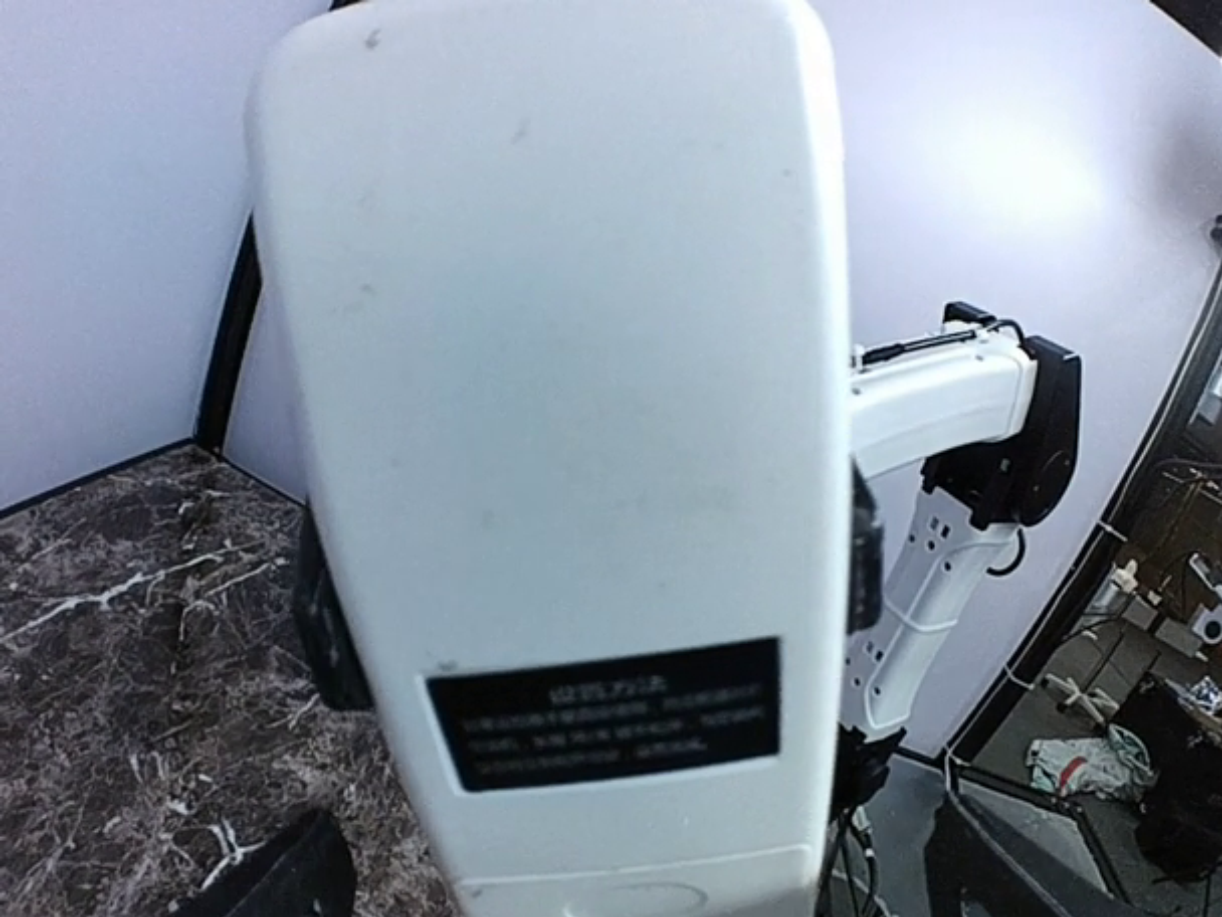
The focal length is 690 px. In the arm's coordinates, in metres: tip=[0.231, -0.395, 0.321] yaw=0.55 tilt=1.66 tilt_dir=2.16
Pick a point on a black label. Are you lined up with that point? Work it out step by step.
Black label: at (690, 708)
Spot straight below the gripper: below the picture
Offset right in the picture: about -0.010 m
Offset up in the picture: about -0.013 m (as if seen from straight overhead; perspective puts the point's pixel above the landing spot)
Picture right, in the arm's axes = (cos(yaw), sin(yaw)) = (cos(0.55), sin(0.55)) = (0.853, 0.523)
Picture up, in the arm's axes = (-sin(yaw), cos(yaw)) = (-0.523, 0.853)
Move = offset right * picture right + offset up * picture up = -0.010 * (0.853, 0.523) + (-0.013) * (-0.523, 0.853) = (-0.002, -0.016) m
New position = tip + move = (0.231, -0.395) + (-0.002, -0.016) = (0.229, -0.411) m
Length of the move = sqrt((-0.002)^2 + (-0.016)^2) = 0.016 m
Lined up (within 0.02 m)? 0.016 < 0.02, so yes
